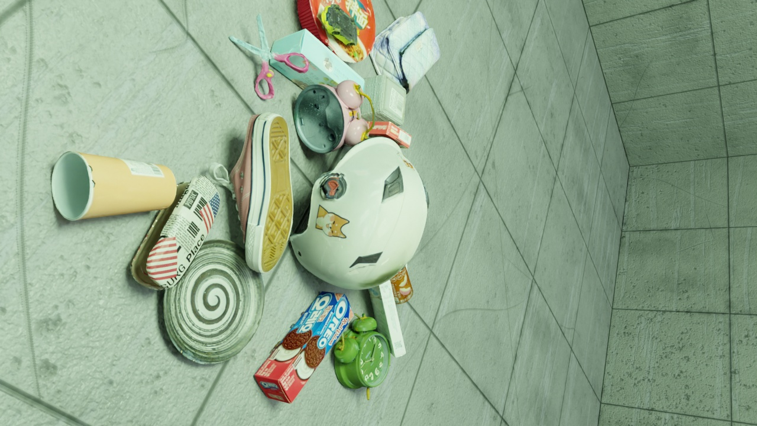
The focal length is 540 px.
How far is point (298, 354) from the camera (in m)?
0.890
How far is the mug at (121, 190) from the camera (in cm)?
66.0
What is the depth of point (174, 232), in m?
0.675
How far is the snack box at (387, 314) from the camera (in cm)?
108.2
